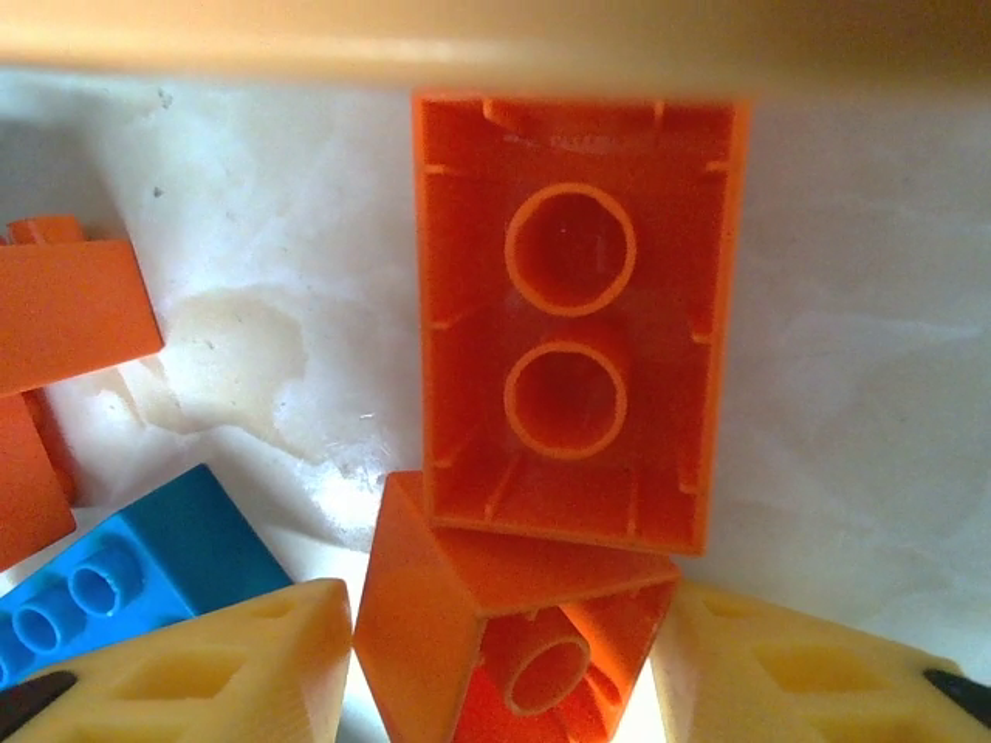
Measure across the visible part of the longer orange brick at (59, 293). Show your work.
True size ≈ 2.3 cm
Edges: (37, 220), (83, 372)
Size in pixels = √((83 - 37)² + (372 - 220)²) = 159 px
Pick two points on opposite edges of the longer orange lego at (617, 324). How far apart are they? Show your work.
True size ≈ 3.0 cm
Edges: (423, 314), (725, 330)
Size in pixels = √((725 - 423)² + (330 - 314)²) = 302 px
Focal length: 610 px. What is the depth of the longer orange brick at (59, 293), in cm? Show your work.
Distance = focal length · true size / size in pixels = 610 · 2.3 / 159 = 8.8 cm
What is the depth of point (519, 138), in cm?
7.4
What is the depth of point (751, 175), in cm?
7.5
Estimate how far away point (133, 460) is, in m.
0.111
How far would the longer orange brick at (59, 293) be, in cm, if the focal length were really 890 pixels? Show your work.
Distance = focal length · true size / size in pixels = 890 · 2.3 / 159 = 12.9 cm
